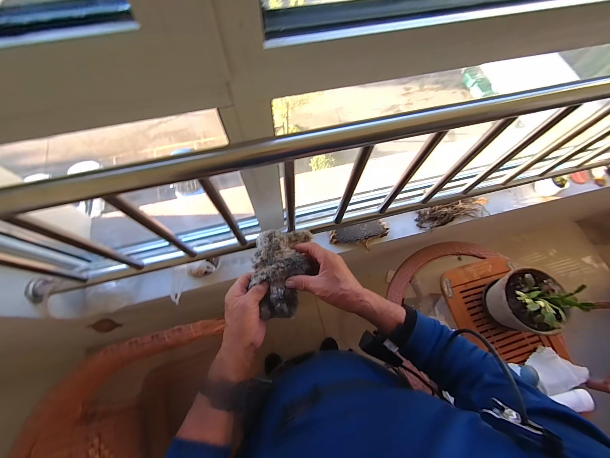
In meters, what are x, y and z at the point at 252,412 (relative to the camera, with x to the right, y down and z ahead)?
(-0.075, 0.265, 0.374)

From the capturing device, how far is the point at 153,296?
0.793 m

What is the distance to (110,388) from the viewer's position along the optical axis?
0.814m

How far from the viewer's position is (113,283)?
0.712 m

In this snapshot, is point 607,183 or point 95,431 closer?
point 95,431

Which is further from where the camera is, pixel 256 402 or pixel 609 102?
pixel 609 102

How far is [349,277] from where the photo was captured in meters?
0.419

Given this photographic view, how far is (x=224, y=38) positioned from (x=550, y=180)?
3.682ft

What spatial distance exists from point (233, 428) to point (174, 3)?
511mm

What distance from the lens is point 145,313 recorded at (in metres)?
0.925

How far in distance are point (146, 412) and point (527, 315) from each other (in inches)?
49.29

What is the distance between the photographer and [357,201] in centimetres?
70.1

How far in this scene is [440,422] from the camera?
0.237 m

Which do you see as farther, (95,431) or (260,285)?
(95,431)

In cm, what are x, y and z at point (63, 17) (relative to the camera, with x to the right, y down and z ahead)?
(-22.0, -19.2, 23.6)

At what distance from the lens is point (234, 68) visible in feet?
1.016

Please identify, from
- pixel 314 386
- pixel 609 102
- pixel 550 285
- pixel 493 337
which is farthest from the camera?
pixel 493 337

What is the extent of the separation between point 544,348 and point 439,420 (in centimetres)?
86.4

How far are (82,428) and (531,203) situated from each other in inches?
63.23

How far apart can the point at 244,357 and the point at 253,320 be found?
2.18 inches

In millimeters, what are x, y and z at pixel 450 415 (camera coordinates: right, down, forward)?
(137, 176, 244)

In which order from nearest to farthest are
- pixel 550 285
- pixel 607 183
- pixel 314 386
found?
pixel 314 386 → pixel 550 285 → pixel 607 183

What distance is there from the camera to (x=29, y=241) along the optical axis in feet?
1.871
